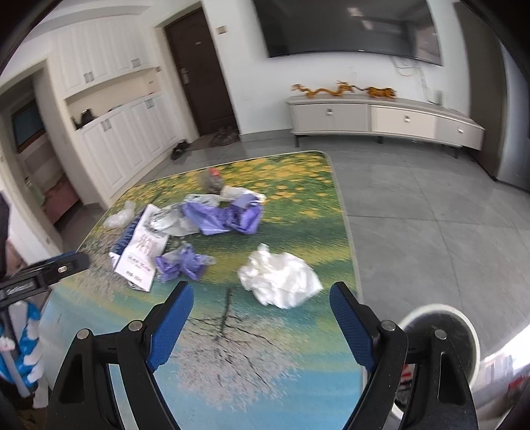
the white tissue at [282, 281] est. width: 6.6 centimetres
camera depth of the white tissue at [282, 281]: 17.7 centimetres
